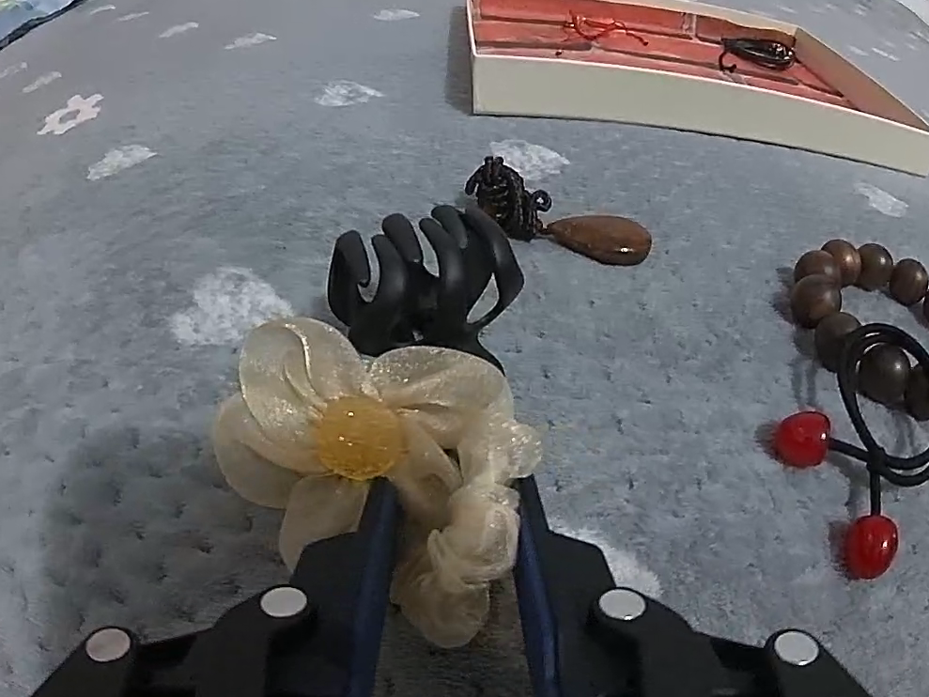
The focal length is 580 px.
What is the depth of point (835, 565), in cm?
11.6
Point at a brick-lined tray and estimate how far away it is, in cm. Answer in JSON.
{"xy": [673, 82], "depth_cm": 27.3}
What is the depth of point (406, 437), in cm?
10.9
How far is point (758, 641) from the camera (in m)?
0.106
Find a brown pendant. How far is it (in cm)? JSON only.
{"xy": [610, 239], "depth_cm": 20.5}
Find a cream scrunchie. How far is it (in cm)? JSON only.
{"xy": [317, 421], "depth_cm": 11.0}
